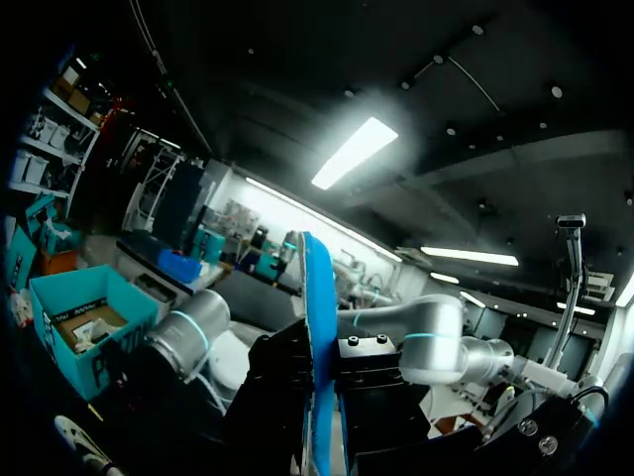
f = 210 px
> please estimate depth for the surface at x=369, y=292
Approximately 1.76 m.
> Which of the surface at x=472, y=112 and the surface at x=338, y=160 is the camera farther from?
It's the surface at x=338, y=160.
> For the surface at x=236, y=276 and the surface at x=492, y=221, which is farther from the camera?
I think the surface at x=492, y=221.
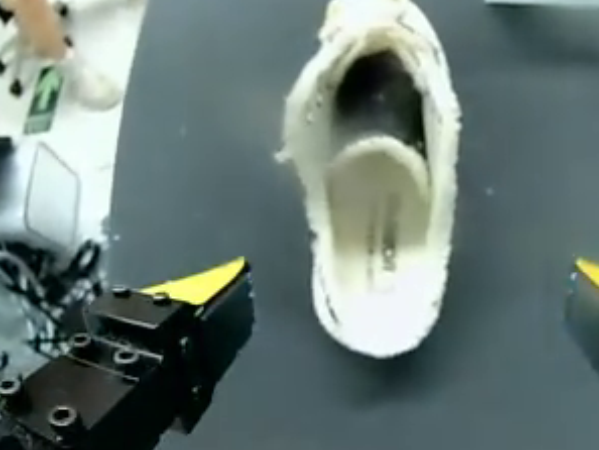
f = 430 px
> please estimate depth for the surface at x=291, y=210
Approximately 0.30 m.
